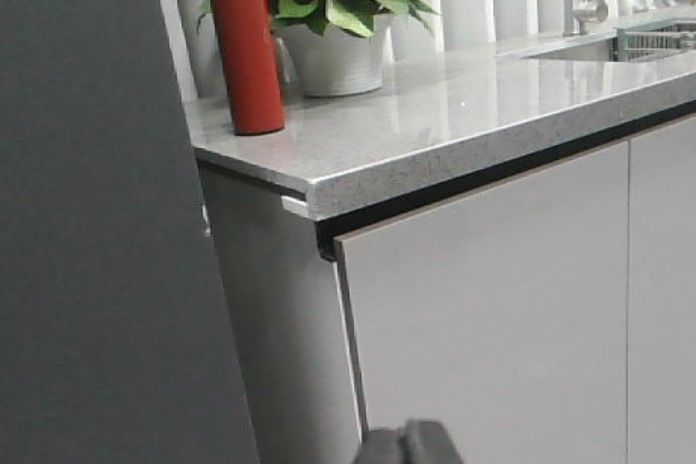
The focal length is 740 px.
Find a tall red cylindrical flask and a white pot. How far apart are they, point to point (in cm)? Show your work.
Tall red cylindrical flask: pixel (239, 9), depth: about 85.9 cm
White pot: pixel (336, 65), depth: about 106.0 cm
Offset in the image plane: about 9.3 cm
Depth offset = 106.0 - 85.9 = 20.1 cm
Straight-line distance = sqrt(offset in the image plane^2 + depth offset^2) = sqrt(9.3^2 + 20.1^2) = 22.1 cm
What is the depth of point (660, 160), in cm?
101.4
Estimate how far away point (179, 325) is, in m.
0.577
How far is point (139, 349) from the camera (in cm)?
56.0
